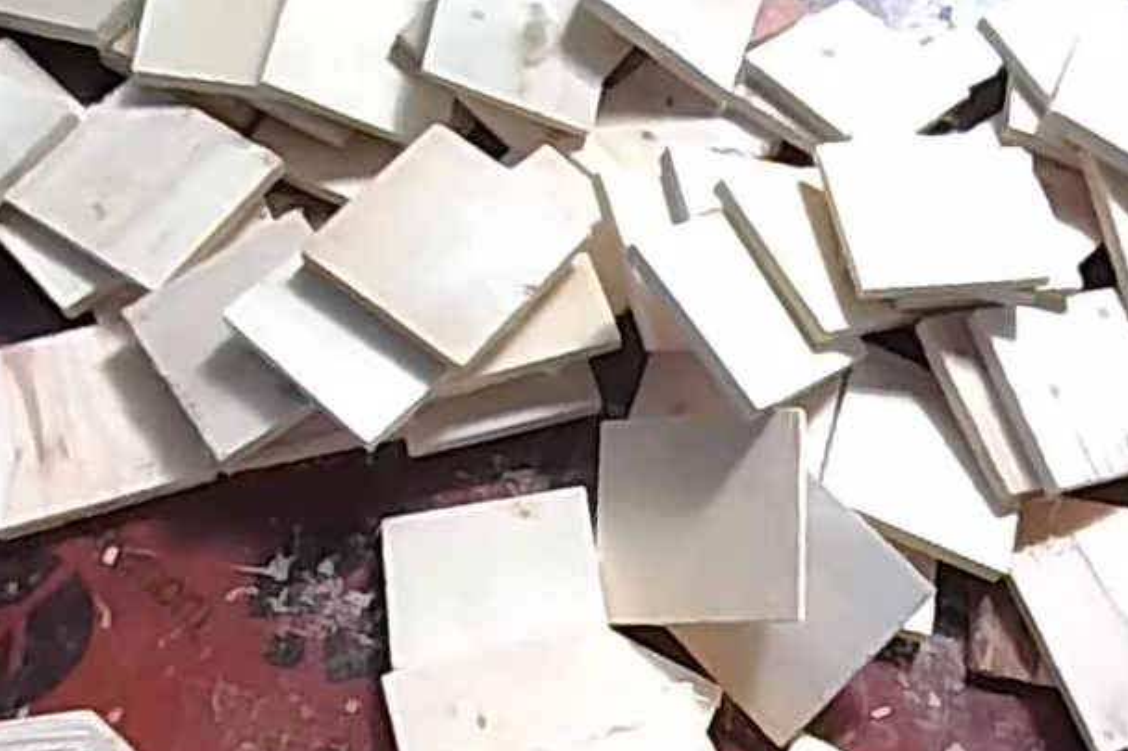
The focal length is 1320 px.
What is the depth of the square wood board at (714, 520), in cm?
55.6
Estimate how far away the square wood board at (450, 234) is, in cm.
57.9
